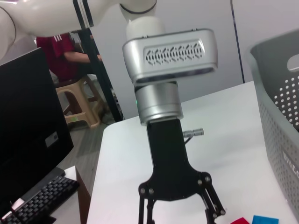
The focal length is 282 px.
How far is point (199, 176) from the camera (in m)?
0.33
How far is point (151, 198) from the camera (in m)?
0.32
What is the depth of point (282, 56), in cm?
43.0
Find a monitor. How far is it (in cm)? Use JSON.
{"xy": [28, 126], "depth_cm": 77.8}
